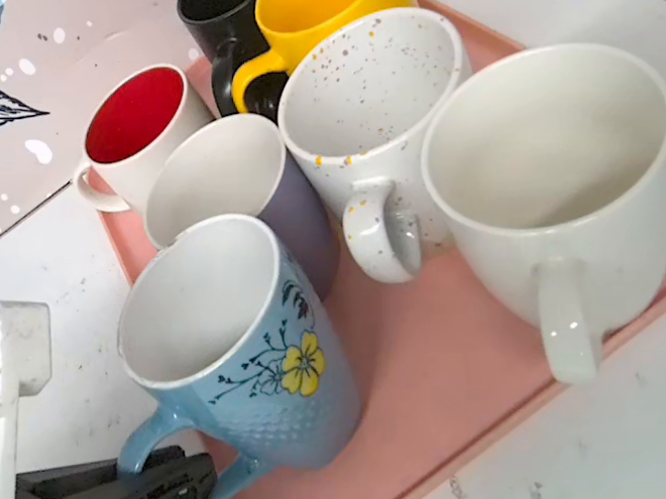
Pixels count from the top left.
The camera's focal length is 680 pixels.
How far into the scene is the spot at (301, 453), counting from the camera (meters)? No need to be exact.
0.31 m
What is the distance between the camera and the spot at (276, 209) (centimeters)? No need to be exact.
33 cm
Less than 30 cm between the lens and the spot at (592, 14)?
no
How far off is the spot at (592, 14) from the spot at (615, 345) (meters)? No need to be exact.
0.20 m
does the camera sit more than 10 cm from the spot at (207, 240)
yes
